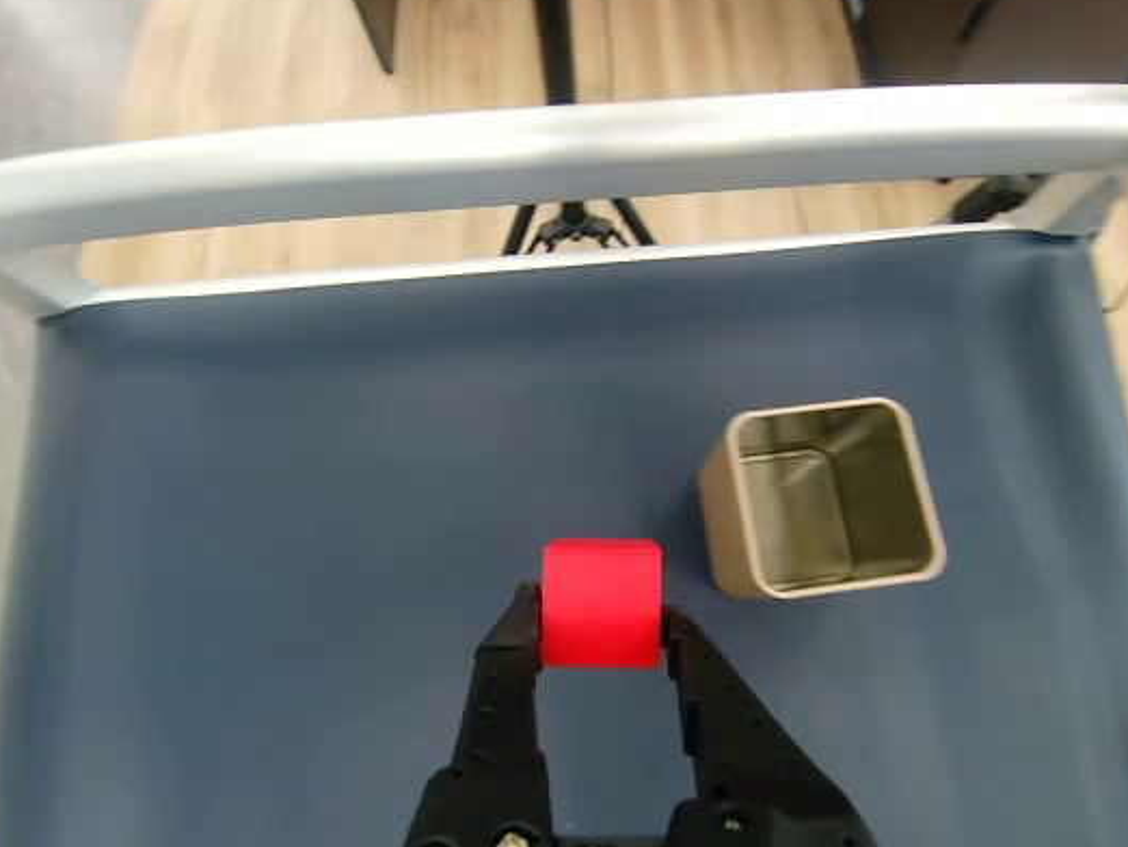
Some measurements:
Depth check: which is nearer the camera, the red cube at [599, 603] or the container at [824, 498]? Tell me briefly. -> The red cube, it seems.
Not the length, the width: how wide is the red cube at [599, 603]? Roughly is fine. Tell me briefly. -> About 0.03 m.
